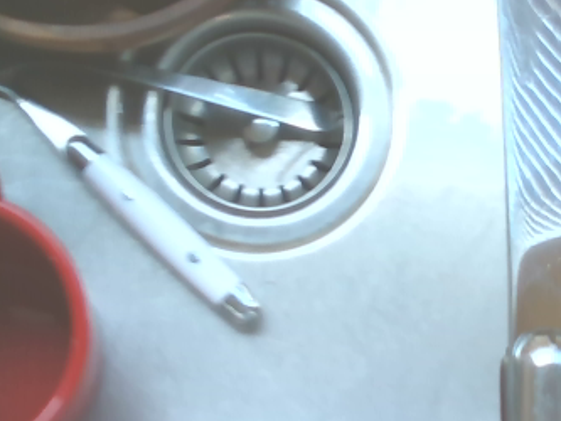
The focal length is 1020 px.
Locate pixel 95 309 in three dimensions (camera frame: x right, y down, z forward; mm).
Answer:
(-75, 40, 416)

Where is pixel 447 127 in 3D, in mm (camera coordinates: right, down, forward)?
(70, -35, 430)

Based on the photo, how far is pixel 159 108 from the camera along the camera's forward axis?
0.440 m

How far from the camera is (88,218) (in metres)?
0.421

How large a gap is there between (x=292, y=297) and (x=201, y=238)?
44mm

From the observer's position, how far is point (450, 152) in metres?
0.428

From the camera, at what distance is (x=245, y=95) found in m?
0.447

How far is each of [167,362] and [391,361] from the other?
0.296 feet

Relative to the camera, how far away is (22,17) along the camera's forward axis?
1.345 ft

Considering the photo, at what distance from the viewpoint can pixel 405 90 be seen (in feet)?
1.425

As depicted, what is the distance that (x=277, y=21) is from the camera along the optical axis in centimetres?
44.6

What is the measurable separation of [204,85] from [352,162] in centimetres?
7.2

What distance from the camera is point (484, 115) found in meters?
0.431

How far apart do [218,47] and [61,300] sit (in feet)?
0.426

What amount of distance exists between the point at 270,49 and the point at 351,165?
0.066 m

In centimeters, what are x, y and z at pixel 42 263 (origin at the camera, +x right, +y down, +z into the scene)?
(-8.6, 2.0, 37.8)

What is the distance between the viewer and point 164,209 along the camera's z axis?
0.414m

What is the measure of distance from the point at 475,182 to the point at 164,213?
130mm
